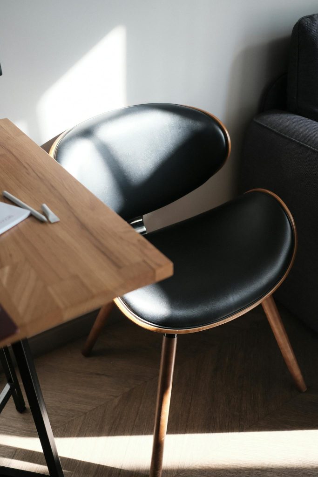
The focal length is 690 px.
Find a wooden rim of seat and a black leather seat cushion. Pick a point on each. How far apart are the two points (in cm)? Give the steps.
Wooden rim of seat: at (227, 318), depth: about 152.7 cm
Black leather seat cushion: at (218, 263), depth: about 162.7 cm
Difference across the image: about 12.0 cm
Depth difference = 162.7 - 152.7 = 10.0 cm
Total distance = sqrt(difference across the image^2 + depth difference^2) = sqrt(12.0^2 + 10.0^2) = 15.6 cm
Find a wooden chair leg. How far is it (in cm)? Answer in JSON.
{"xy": [283, 342], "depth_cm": 175.1}
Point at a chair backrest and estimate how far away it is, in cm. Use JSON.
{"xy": [144, 155], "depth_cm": 172.0}
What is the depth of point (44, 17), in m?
1.618
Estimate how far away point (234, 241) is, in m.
1.692
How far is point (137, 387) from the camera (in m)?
1.869
